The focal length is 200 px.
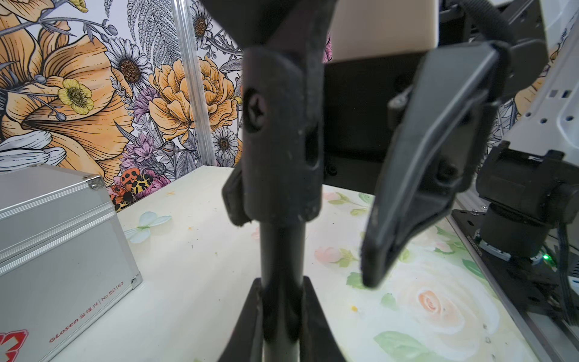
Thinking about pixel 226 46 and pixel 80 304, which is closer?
pixel 80 304

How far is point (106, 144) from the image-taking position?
495 mm

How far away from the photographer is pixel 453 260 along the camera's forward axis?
307mm

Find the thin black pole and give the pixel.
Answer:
[282, 251]

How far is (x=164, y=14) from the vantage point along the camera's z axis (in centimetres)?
61.5

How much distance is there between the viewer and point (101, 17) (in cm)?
46.8

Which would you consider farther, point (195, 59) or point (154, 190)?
point (195, 59)

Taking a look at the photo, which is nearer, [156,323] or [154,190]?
[156,323]

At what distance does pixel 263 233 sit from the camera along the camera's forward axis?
66 millimetres

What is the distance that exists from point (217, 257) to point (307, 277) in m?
0.292

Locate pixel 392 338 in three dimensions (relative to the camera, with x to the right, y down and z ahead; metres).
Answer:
(0.118, 0.165, 0.219)

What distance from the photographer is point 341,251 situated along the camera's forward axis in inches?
13.27

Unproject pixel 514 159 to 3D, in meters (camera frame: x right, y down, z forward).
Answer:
(0.306, -0.020, 0.268)

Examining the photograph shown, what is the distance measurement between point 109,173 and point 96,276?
0.353 meters

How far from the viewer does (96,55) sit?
46.4 centimetres

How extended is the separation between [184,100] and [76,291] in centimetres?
61.5

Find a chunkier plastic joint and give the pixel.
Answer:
(278, 141)

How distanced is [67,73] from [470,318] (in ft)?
2.539

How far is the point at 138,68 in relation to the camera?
1.817 feet
